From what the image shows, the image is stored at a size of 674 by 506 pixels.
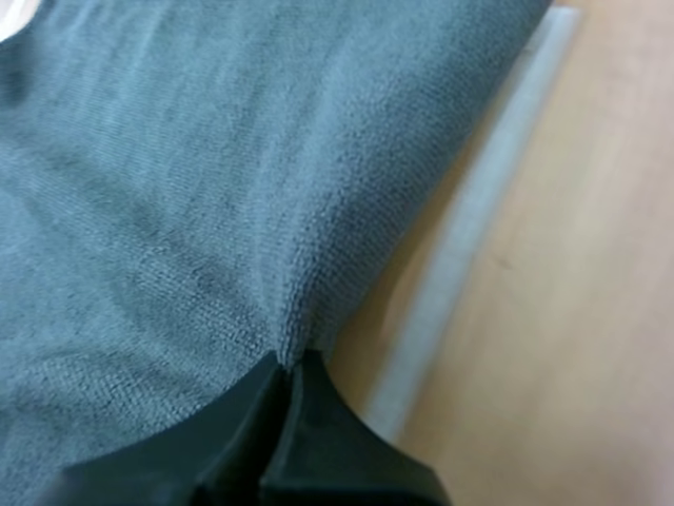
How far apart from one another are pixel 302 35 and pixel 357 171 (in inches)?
3.69

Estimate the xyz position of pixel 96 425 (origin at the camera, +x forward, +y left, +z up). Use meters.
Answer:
(0.148, 0.090, -0.062)

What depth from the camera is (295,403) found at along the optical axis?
0.269ft

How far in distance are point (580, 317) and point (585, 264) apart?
16mm

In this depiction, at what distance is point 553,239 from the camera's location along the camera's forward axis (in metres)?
0.121

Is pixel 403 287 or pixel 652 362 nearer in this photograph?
pixel 652 362

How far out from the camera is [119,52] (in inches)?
9.13

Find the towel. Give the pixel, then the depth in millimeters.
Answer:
(190, 179), 181 millimeters

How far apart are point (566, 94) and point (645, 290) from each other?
0.066m

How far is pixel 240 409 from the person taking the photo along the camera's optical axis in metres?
0.078

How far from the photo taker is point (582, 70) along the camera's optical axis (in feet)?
0.425

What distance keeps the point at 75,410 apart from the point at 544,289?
0.559 feet

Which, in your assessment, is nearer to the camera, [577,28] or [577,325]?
[577,325]

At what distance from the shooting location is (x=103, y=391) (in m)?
0.149

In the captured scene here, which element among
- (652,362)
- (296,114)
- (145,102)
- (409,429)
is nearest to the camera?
(652,362)

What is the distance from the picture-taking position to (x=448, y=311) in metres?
0.130

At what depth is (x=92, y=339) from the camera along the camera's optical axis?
0.552ft

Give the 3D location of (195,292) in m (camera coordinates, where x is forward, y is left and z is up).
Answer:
(0.158, 0.057, -0.014)
